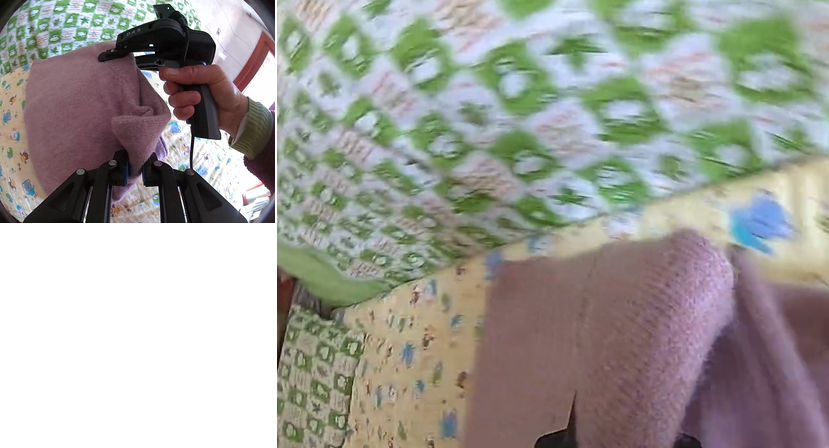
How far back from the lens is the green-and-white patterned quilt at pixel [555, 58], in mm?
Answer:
~190 mm
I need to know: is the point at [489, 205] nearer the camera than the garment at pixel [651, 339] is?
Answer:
no
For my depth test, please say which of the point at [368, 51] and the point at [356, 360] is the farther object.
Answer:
the point at [356, 360]
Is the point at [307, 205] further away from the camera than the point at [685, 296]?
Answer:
yes
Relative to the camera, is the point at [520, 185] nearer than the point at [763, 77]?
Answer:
no
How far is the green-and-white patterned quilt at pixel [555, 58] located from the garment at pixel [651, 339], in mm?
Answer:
~151 mm
